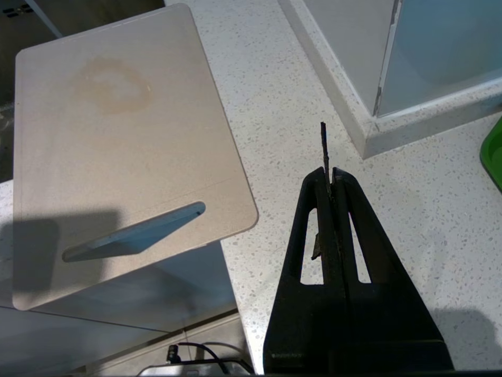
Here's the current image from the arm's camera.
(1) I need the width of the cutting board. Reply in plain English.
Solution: It measures about 24.7 centimeters.
